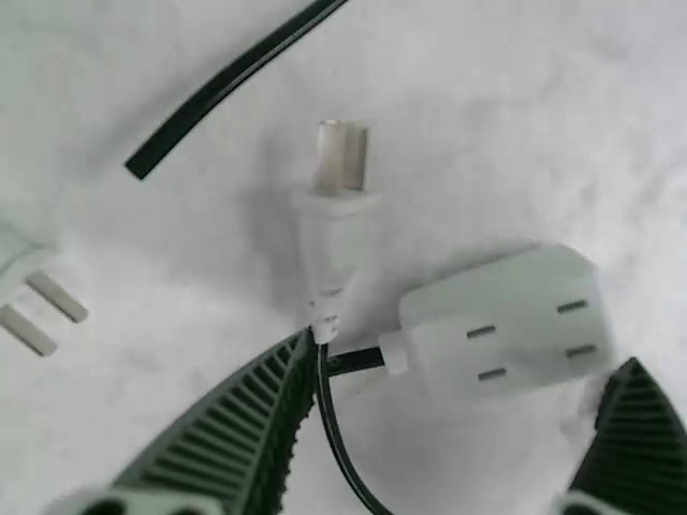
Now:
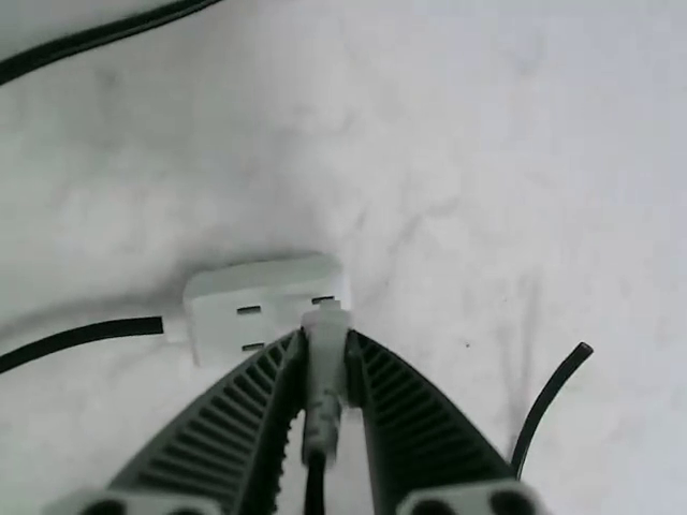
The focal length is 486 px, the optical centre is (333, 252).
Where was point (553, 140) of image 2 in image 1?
out of view
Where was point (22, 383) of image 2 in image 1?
hidden
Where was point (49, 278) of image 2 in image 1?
[264, 326]
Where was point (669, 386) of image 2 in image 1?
out of view
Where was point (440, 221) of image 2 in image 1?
out of view
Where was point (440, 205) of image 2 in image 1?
out of view
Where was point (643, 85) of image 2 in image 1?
out of view
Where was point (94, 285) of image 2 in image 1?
[308, 326]
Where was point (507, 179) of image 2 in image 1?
out of view
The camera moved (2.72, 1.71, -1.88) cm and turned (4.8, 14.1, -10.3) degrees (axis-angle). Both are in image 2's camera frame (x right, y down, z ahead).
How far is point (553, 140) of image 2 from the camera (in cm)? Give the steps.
Same point in image 1: out of view, so can't triangulate
Estimated depth ≈ 16.7 cm
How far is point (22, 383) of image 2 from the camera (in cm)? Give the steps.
Same point in image 1: hidden, so can't triangulate
Estimated depth ≈ 14.7 cm
